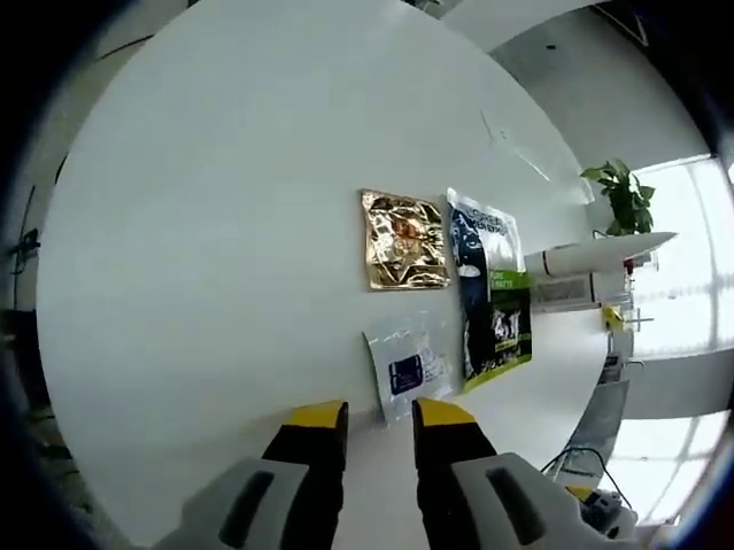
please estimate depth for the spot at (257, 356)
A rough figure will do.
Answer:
10 cm.
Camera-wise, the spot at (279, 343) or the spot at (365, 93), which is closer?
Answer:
The spot at (279, 343).
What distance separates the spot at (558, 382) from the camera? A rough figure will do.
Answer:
26 cm.
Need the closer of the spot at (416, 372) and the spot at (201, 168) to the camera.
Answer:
The spot at (201, 168).
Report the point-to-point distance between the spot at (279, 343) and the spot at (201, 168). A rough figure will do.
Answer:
10 cm.
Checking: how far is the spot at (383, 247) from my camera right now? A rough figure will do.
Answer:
14 cm.
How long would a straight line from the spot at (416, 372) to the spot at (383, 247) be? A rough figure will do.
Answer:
8 cm.
